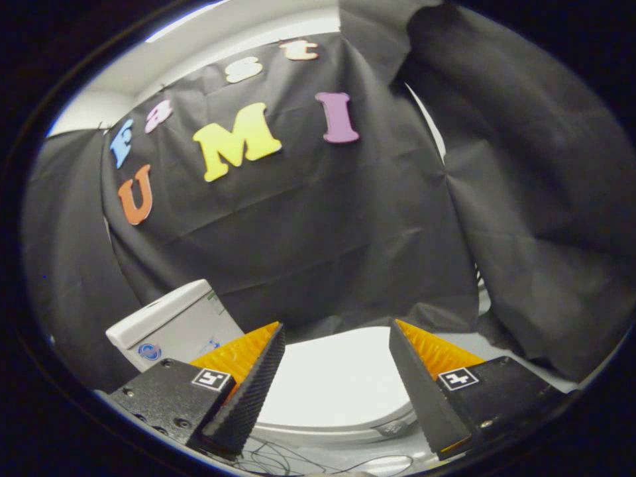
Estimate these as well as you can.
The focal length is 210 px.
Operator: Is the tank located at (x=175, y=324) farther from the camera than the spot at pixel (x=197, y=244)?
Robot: Nope
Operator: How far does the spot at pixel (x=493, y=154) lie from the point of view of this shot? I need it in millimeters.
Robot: 451 mm
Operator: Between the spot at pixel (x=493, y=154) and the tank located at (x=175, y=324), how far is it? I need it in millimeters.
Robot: 1031 mm
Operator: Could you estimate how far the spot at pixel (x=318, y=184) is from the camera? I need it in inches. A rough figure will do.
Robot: 38 in
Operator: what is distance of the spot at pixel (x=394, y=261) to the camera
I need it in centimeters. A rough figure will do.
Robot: 100 cm
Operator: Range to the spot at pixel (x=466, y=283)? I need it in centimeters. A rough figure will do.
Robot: 86 cm
